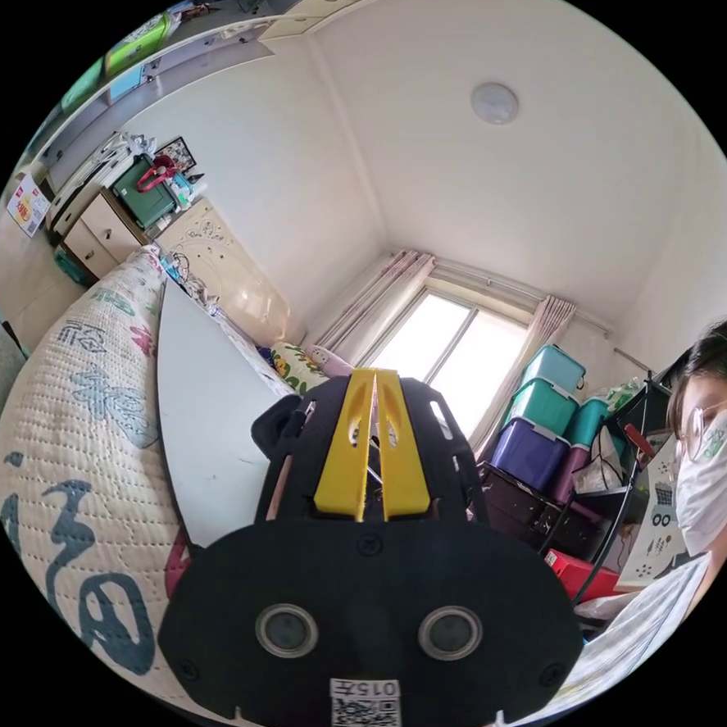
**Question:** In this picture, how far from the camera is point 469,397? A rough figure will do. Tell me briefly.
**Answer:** 220 centimetres from the camera.

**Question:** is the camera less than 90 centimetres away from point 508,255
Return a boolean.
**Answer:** false

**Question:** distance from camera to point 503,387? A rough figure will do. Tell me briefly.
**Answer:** Looks like 180 centimetres.

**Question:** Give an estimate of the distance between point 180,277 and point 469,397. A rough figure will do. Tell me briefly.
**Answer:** Looks like 272 centimetres.

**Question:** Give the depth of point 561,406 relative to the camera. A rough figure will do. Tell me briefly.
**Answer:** Close to 116 centimetres.

